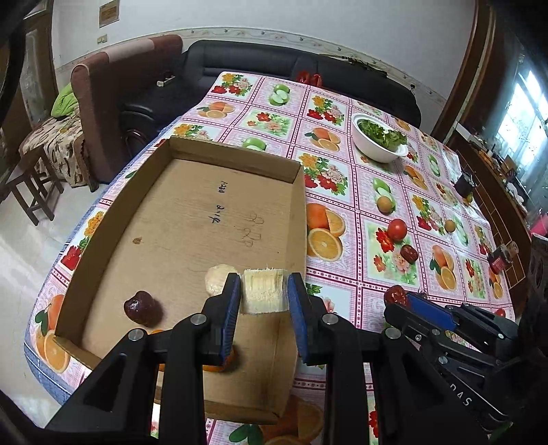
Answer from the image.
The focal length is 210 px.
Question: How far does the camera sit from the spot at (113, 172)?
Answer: 114.3 cm

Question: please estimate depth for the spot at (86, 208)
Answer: 108.8 cm

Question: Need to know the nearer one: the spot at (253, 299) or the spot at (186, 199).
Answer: the spot at (253, 299)

